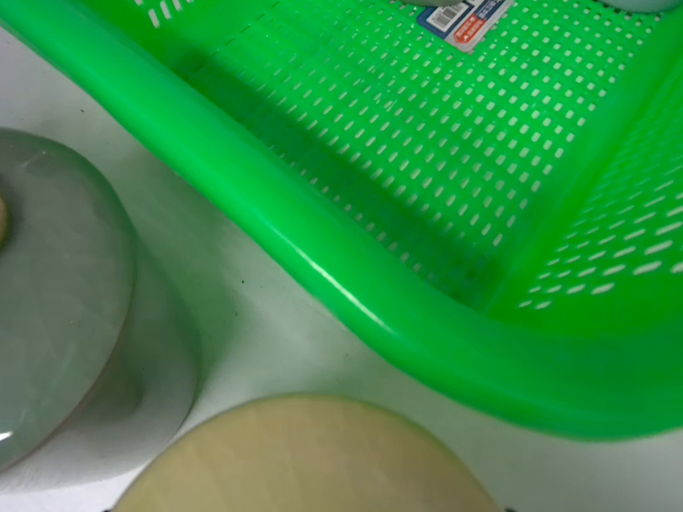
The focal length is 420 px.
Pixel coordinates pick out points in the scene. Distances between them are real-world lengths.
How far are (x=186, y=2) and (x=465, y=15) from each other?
0.495ft

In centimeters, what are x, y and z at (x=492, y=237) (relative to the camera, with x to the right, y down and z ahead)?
(6.7, -0.7, 19.9)

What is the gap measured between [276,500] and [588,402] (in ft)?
0.184

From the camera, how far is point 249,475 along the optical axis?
6.9cm

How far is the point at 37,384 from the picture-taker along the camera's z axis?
0.074 m

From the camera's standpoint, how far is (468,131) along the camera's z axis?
222mm

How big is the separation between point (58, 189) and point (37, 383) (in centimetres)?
3.9

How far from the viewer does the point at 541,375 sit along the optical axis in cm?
7.7

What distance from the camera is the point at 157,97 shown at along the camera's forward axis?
91 millimetres

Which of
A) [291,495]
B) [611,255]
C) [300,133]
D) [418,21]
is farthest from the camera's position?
[418,21]

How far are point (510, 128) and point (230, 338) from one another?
6.57 inches

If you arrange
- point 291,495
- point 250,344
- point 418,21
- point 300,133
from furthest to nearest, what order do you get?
point 418,21 > point 300,133 > point 250,344 > point 291,495

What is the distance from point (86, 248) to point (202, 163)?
0.030m

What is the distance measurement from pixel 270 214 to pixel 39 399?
5.5 centimetres

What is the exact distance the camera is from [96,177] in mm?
95

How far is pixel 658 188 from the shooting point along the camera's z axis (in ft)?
0.498

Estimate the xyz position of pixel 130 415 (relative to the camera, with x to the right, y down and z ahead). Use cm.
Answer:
(-5.6, 3.9, 10.4)

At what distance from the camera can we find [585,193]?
0.202 meters

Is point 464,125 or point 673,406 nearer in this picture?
point 673,406

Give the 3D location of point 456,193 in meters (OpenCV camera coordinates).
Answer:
(0.053, -0.026, 0.205)

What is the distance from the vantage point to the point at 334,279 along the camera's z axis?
0.080 m

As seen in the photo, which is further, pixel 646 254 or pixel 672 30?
pixel 672 30

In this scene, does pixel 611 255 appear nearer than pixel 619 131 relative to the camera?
Yes
